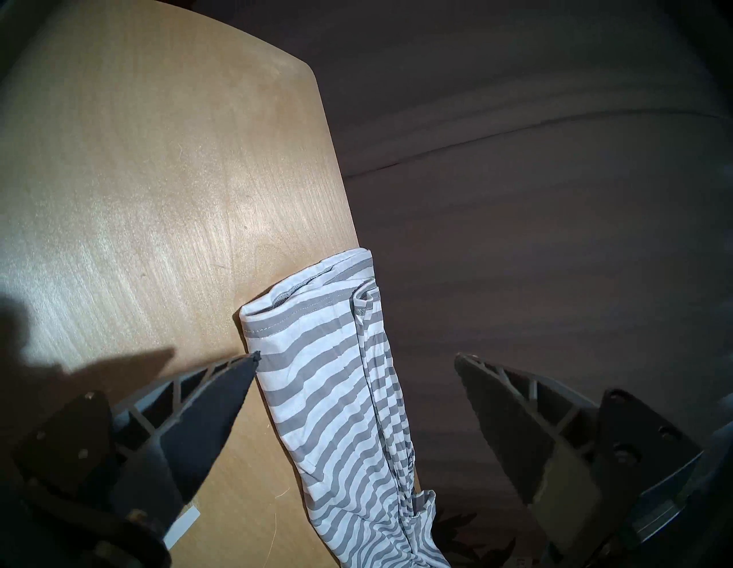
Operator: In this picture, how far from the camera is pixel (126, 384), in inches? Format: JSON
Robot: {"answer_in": 5.2}
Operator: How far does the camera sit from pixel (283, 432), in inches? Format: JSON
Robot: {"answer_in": 9.0}
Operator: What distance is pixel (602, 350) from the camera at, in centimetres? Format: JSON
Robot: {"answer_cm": 77.8}
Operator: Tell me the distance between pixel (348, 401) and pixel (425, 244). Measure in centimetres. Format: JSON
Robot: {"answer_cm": 67.4}
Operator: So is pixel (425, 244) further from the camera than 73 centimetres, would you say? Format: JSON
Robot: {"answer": true}
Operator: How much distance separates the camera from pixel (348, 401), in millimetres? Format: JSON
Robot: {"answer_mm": 331}
